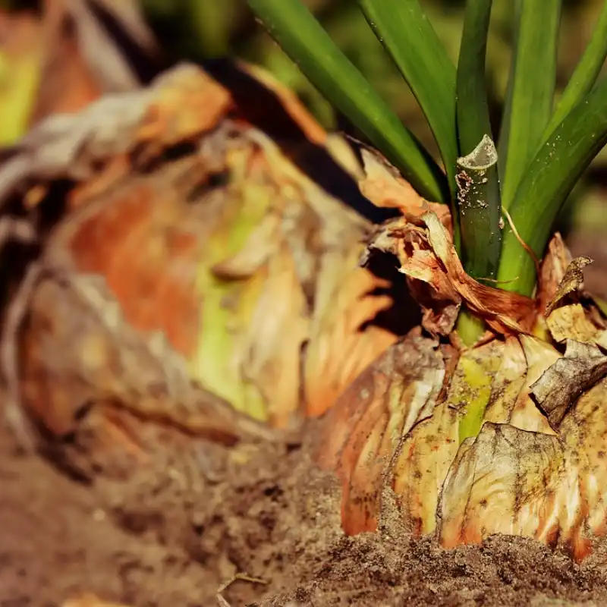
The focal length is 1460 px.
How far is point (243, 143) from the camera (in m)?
0.348
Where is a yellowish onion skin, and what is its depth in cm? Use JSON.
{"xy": [520, 452], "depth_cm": 27.5}
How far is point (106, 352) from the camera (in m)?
0.339
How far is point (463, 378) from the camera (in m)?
0.287
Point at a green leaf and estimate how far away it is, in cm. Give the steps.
Position in the image: (479, 207)
Edges: (482, 135), (484, 278)
Size in the image = √((484 − 482)² + (278 − 135)²) = 143 px
Actual size ≈ 2.7 cm
Depth = focal length × actual size ÷ size in the image = 1460 × 2.7 ÷ 143 = 27.6 cm
